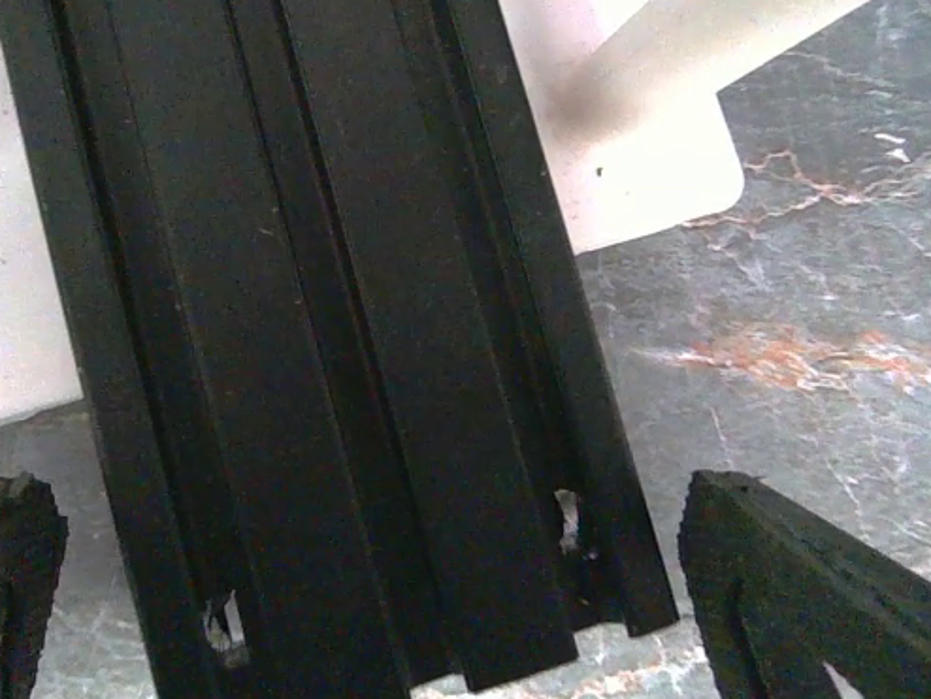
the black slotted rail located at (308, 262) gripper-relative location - 0.9 cm to the left; 3.7 cm up; 0.7 cm forward.
